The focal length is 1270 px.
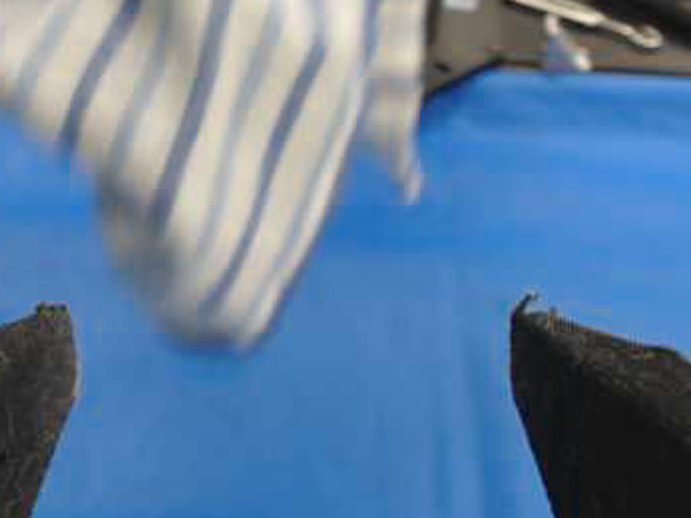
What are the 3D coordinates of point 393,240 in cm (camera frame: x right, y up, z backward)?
(2.4, 1.0, -65.0)

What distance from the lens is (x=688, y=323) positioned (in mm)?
619

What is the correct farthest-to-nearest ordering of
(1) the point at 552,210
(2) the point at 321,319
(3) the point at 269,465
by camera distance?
(1) the point at 552,210 > (2) the point at 321,319 > (3) the point at 269,465

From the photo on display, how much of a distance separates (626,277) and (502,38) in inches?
9.22

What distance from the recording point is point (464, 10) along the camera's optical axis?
809 millimetres

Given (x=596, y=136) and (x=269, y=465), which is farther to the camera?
(x=596, y=136)

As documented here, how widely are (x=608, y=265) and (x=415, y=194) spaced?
0.108 m

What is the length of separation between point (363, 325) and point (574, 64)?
265 mm

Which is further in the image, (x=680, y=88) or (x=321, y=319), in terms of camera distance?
(x=680, y=88)

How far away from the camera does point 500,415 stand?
558 millimetres

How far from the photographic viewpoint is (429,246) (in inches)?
25.51

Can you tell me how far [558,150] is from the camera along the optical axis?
724mm

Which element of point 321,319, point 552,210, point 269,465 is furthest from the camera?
point 552,210

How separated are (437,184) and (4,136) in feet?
0.781

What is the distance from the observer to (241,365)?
567mm

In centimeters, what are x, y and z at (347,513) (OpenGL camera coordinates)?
(0.1, -10.2, -50.7)

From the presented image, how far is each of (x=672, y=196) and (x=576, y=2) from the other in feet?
0.741

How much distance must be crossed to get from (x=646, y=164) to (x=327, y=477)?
0.993 feet

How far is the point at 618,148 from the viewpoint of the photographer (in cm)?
73.0

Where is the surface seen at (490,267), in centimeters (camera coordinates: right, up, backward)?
(7.3, -0.5, -63.9)

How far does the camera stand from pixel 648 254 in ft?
2.165

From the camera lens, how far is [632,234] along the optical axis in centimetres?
67.1
